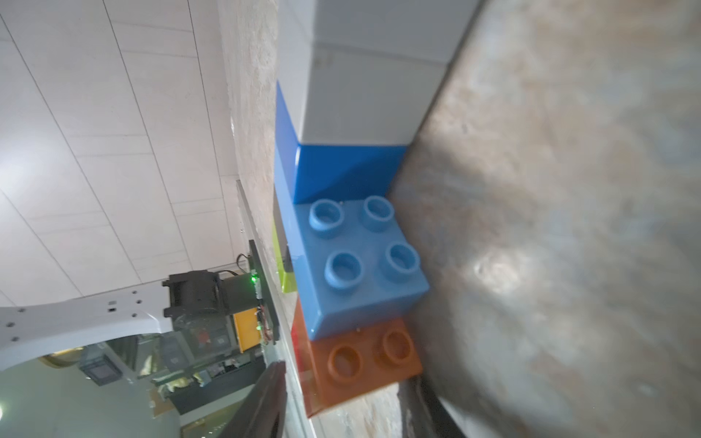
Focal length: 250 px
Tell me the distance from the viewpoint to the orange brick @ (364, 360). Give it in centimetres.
approx. 7.4 centimetres

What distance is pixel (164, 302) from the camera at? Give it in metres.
approx. 0.401 metres

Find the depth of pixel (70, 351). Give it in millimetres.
approx. 352 millimetres

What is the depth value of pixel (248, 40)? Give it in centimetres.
approx. 24.7 centimetres

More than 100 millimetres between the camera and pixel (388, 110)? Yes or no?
no

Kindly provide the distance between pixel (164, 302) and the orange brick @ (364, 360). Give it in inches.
approx. 17.5 inches

